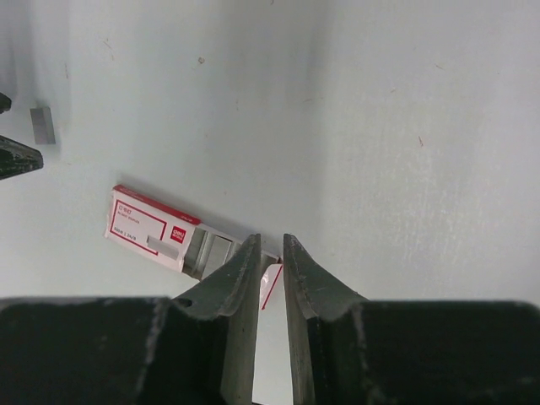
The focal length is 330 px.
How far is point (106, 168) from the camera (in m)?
0.239
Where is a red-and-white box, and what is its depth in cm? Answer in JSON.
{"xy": [145, 225], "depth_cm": 23.0}
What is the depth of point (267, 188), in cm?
21.4
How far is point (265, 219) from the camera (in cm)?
21.9
